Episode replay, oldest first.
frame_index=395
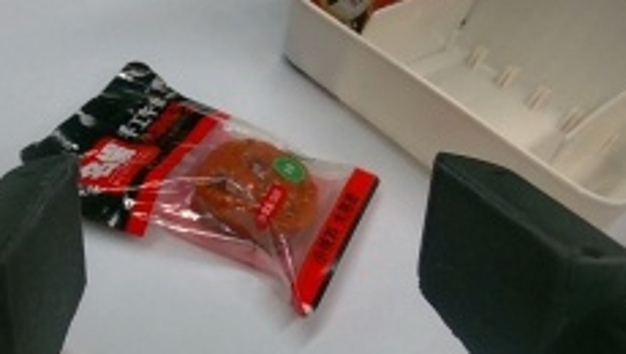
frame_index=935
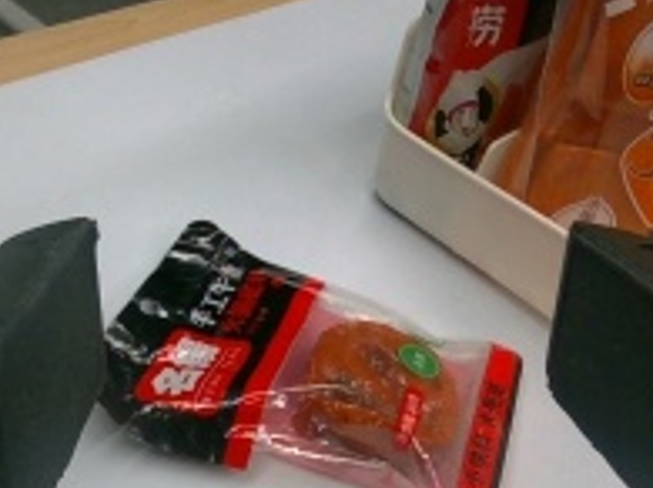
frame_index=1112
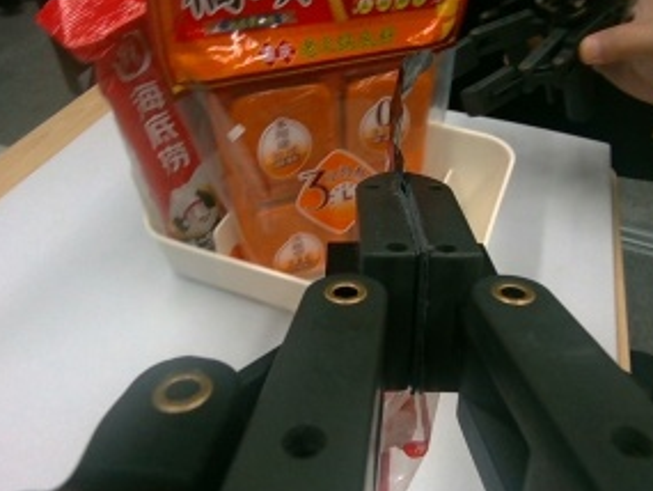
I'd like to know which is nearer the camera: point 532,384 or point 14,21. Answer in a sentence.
Point 532,384 is closer to the camera.
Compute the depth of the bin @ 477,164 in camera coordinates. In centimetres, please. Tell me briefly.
35.6 centimeters from the camera.
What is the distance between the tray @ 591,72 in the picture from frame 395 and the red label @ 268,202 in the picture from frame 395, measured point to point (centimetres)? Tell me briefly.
Straight line: 24.5 centimeters.
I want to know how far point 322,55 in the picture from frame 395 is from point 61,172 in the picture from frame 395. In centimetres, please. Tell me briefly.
Estimated: 29.0 centimeters.
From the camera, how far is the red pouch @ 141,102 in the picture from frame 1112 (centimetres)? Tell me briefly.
Somewhere near 28.8 centimeters.
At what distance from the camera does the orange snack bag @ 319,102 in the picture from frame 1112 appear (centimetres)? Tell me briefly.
29.3 centimeters, roughly.
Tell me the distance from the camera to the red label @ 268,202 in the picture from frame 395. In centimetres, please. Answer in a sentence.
The depth is 26.8 centimeters.
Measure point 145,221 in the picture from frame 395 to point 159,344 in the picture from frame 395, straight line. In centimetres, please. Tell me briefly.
About 5.7 centimeters, straight-line.
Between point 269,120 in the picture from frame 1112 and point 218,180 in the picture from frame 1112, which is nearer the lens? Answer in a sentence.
Point 269,120 in the picture from frame 1112 is the nearer one.
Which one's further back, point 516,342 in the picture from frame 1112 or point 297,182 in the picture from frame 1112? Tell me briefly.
Point 297,182 in the picture from frame 1112, I'd say.
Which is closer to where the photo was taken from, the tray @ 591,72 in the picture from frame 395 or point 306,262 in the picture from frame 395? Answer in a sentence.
The closer one is point 306,262 in the picture from frame 395.
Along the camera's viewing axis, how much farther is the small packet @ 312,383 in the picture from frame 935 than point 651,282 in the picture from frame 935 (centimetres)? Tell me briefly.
Around 17.2 centimeters, I think.
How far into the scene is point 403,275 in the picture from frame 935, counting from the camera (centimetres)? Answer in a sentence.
The depth is 34.8 centimeters.
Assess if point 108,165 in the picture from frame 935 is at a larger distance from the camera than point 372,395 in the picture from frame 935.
Yes.
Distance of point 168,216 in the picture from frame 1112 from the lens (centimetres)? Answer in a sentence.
It's roughly 33.1 centimeters from the lens.
